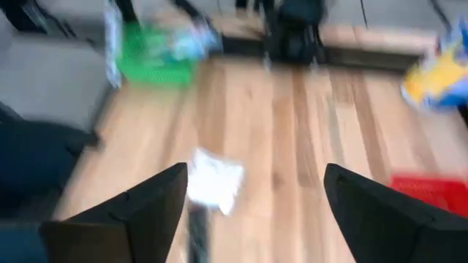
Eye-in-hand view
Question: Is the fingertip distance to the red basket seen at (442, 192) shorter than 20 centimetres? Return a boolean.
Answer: False

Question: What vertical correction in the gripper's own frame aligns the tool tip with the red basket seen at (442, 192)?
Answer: Down 16.6 centimetres

